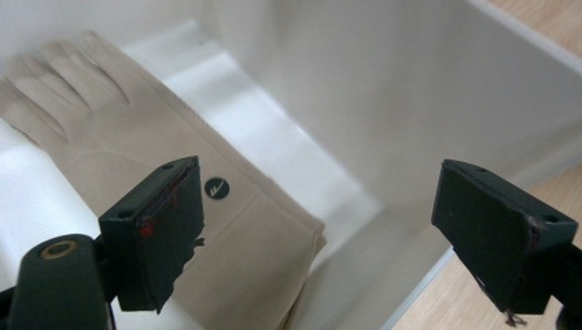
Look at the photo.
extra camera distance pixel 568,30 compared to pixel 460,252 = 27.8 cm
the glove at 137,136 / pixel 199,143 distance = 3.9 cm
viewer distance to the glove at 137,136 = 19.1 cm
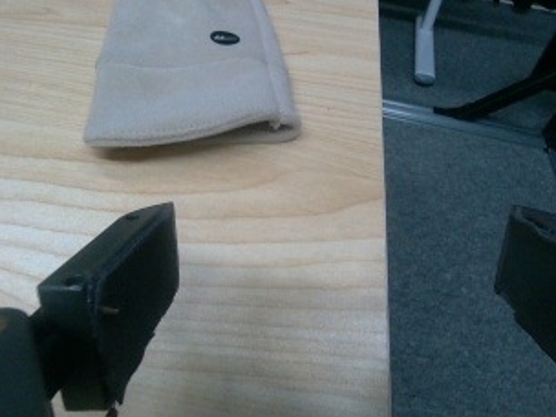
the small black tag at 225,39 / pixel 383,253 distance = 13.3 cm
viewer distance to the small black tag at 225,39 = 20.0 cm
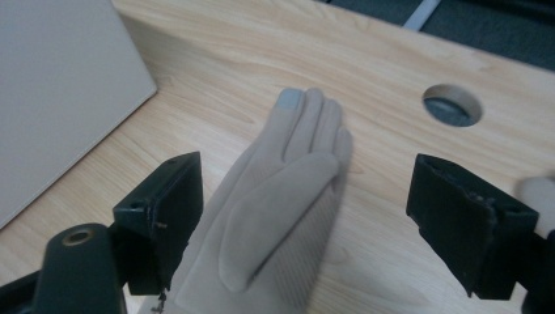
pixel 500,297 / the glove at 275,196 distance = 14.9 cm
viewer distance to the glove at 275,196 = 20.8 cm
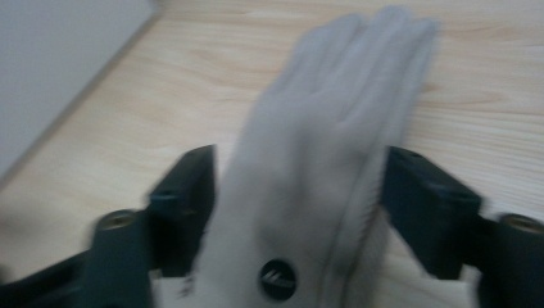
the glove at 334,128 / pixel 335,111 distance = 1.4 cm
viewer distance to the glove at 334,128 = 14.2 cm
